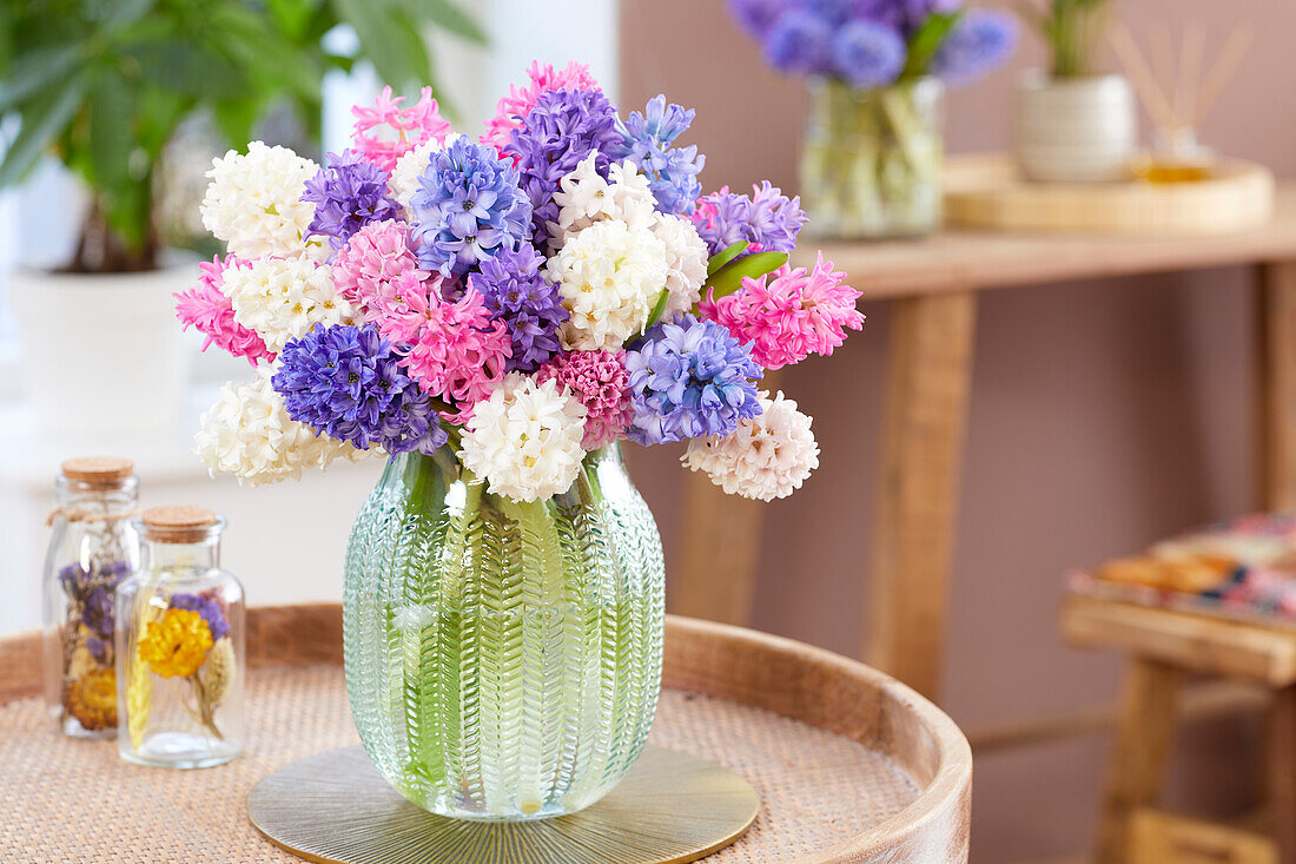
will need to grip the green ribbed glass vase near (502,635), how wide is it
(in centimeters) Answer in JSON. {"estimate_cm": 16}
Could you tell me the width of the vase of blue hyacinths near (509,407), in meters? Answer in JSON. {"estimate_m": 0.30}
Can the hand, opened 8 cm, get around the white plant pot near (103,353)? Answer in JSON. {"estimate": false}
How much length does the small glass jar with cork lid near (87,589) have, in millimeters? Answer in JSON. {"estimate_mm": 166}
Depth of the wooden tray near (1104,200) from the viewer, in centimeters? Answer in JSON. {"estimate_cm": 229}
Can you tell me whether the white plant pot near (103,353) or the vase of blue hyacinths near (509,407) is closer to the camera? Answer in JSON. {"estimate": "vase of blue hyacinths"}
